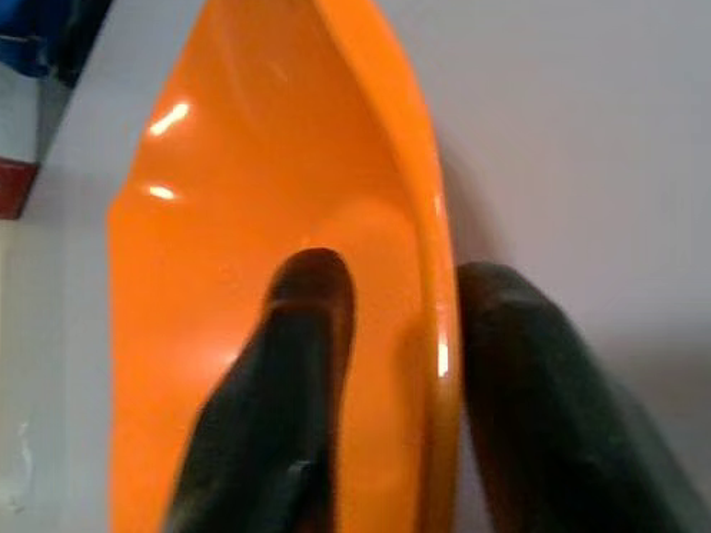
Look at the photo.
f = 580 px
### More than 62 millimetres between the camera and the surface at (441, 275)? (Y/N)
Y

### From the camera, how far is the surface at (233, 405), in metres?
The surface at (233, 405) sits about 0.066 metres away.

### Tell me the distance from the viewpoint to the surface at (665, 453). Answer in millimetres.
Approximately 62 millimetres.

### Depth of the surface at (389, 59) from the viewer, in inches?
Looks like 3.8 inches.

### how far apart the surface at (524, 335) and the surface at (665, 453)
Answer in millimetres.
About 19 millimetres.

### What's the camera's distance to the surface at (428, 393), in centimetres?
7.4 centimetres.

